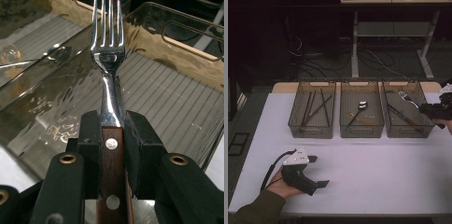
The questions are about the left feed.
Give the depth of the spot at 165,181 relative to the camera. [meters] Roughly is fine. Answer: 0.07
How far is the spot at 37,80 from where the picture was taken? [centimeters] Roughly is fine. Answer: 21
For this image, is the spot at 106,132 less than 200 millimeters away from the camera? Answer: yep
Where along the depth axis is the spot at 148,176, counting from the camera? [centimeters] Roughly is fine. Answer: 8
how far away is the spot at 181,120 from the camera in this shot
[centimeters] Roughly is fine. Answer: 26
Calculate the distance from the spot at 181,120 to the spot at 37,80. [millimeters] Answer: 177
